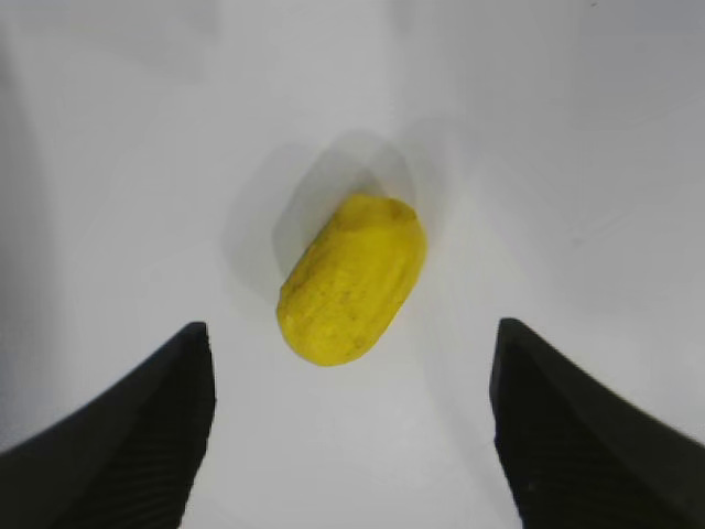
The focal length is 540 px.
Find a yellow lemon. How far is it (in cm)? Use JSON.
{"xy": [350, 281], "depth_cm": 19.2}
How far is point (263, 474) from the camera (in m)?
0.263
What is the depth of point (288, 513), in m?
0.269
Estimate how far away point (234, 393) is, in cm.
25.1
